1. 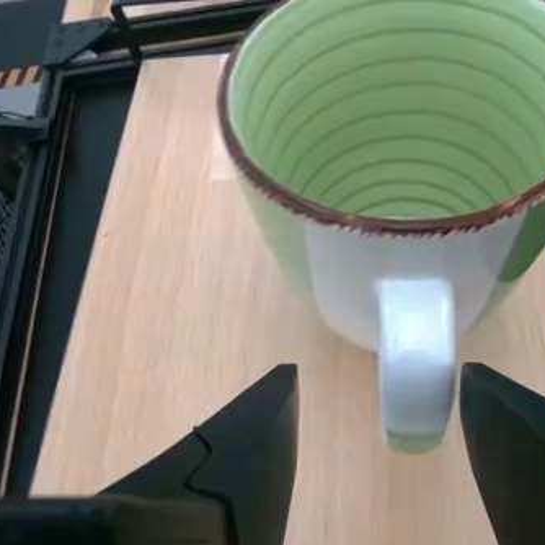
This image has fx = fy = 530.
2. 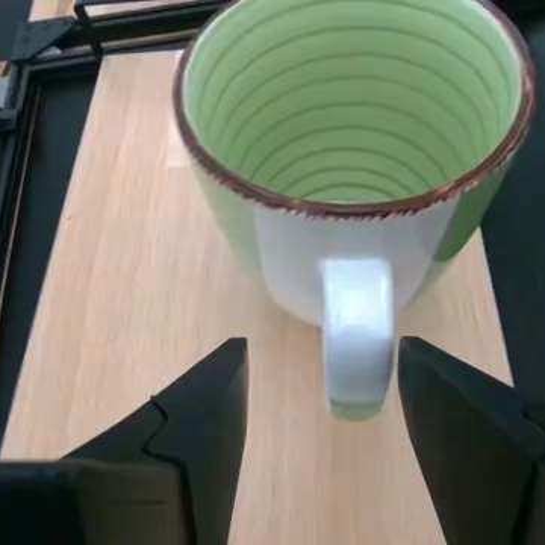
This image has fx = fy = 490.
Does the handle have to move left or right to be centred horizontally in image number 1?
left
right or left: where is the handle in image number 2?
right
